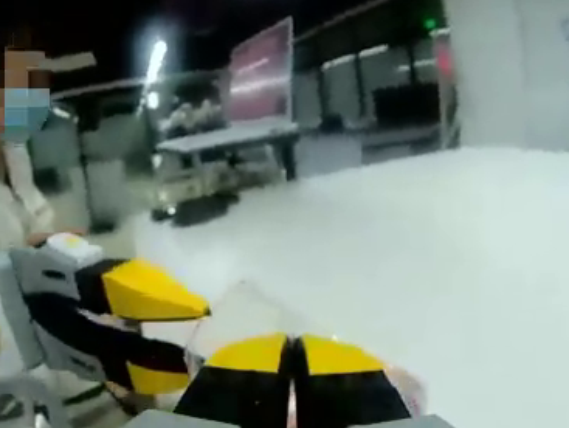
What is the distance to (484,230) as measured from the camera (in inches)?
14.01

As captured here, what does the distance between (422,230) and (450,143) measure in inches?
99.72

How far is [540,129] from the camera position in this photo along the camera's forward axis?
73.96 inches

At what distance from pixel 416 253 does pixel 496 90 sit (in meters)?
2.53

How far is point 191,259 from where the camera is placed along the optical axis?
1.284ft

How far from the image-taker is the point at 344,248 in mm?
375

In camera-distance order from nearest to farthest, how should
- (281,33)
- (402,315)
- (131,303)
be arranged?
(131,303), (402,315), (281,33)

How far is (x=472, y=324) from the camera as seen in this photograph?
203mm

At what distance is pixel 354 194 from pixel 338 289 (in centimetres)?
34.9

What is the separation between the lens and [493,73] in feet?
6.73

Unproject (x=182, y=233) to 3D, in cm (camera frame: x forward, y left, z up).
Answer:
(49.7, 16.0, -3.2)

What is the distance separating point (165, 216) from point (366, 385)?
0.59 m

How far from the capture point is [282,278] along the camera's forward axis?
12.83 inches

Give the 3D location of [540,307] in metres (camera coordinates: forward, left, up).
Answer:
(0.194, -0.200, -0.079)

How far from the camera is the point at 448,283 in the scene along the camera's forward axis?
265mm

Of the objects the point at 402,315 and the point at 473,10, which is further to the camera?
the point at 473,10

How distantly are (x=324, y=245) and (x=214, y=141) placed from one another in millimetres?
369

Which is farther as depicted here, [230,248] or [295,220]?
[295,220]

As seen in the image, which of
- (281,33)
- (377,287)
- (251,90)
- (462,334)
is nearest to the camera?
(462,334)

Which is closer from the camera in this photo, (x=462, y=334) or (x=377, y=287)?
(x=462, y=334)

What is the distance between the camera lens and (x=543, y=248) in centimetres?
27.5

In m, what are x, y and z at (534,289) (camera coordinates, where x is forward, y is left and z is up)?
(0.218, -0.214, -0.070)

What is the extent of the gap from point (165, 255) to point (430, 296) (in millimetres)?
323
